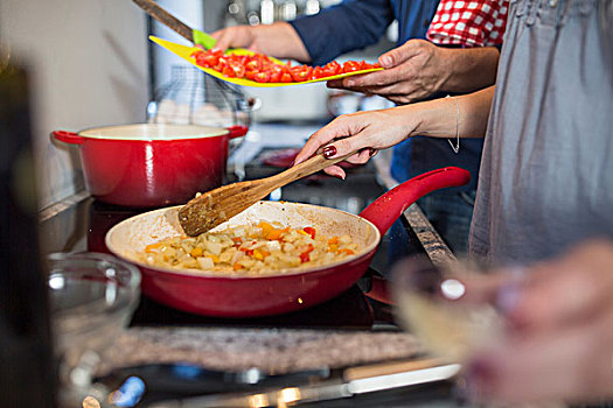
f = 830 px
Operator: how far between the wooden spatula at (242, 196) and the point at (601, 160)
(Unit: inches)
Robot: About 15.5in, straight-line.
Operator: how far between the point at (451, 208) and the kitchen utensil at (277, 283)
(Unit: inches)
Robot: About 27.6in, straight-line.
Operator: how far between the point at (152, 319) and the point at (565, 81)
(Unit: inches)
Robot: About 18.1in, straight-line.
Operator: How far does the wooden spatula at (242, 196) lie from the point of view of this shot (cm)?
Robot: It's 95.6cm away.
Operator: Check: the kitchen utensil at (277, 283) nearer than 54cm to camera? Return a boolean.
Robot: false
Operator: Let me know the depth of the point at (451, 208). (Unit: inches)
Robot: Looks like 55.7in.
